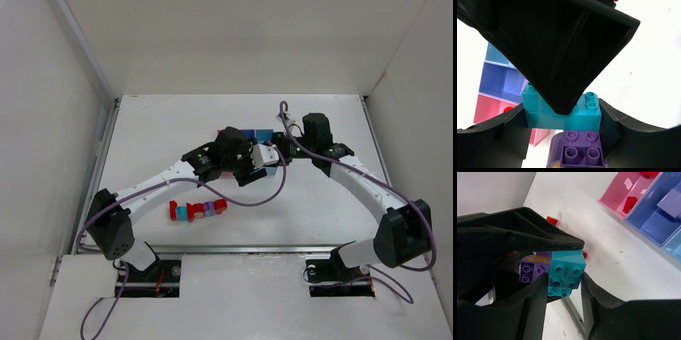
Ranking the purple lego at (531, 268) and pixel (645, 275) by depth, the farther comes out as pixel (645, 275).
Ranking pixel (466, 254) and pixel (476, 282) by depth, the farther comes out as pixel (476, 282).
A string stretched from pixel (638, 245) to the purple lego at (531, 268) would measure 228 millimeters.
